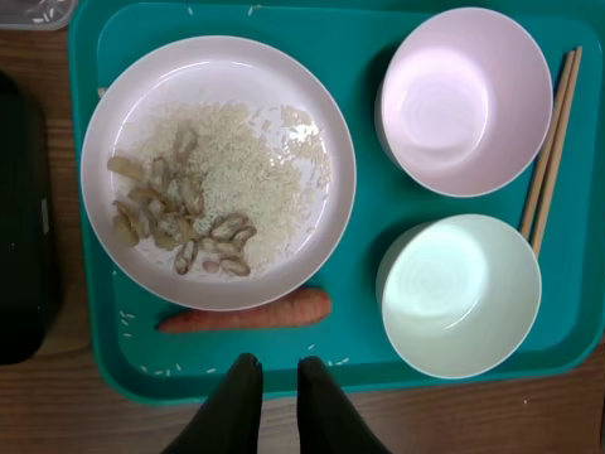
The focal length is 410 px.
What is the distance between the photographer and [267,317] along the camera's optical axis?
294 mm

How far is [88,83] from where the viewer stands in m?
0.263

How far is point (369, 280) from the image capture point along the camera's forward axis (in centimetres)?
32.8

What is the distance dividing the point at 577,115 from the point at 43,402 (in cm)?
47.6

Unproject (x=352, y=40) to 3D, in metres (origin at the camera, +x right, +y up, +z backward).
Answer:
(0.035, 0.134, -0.297)

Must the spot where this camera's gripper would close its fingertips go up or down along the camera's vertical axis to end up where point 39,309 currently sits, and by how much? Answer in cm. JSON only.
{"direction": "down", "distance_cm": 2.2}

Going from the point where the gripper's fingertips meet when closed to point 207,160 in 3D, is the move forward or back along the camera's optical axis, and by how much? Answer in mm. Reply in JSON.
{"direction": "forward", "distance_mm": 184}

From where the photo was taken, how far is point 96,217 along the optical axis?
26.9 centimetres

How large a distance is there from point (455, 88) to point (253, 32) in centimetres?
15.5

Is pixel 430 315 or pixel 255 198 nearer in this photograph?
pixel 255 198

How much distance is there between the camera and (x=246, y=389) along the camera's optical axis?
0.241ft

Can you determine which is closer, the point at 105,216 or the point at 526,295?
the point at 105,216

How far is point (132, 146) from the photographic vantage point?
27.7cm

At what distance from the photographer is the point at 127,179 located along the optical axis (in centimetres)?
27.8

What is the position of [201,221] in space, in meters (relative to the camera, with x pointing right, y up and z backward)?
(-0.071, 0.004, -0.282)

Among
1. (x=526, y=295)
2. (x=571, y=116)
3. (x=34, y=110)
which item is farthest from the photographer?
(x=571, y=116)

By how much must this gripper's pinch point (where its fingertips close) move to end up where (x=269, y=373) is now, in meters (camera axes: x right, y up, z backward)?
(-0.021, -0.082, -0.228)

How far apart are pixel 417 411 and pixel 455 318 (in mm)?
91

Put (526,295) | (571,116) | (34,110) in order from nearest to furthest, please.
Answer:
1. (34,110)
2. (526,295)
3. (571,116)

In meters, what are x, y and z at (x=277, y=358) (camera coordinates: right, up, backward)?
(-0.020, -0.105, -0.324)

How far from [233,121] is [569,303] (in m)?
0.320

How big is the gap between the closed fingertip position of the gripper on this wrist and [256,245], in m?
0.209

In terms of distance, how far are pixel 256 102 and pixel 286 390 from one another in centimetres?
21.7

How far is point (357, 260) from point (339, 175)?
69 millimetres

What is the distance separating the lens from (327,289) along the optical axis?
323mm

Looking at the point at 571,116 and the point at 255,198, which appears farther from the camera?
the point at 571,116

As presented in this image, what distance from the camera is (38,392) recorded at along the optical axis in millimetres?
298
